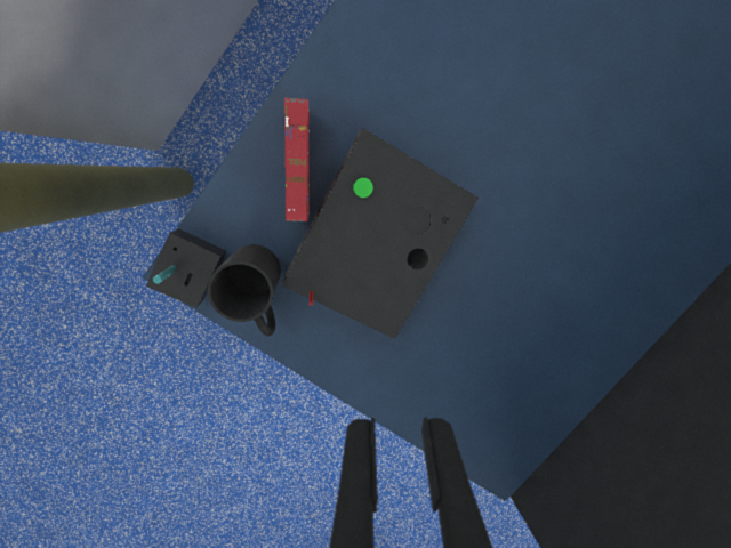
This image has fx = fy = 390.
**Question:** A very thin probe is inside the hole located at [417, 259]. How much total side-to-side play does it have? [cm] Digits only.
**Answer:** 3

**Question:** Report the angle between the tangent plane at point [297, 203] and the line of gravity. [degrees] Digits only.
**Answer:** 90

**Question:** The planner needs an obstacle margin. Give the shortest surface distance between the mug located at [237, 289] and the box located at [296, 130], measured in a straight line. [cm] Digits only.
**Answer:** 5

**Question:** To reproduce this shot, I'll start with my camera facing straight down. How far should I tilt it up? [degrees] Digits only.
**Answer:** 16

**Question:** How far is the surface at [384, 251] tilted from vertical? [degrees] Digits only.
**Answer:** 90

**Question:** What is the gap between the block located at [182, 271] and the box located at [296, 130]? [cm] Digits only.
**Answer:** 9

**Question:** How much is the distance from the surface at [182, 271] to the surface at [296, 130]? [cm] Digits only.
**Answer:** 21

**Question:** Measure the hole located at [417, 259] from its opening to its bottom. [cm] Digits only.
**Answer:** 3

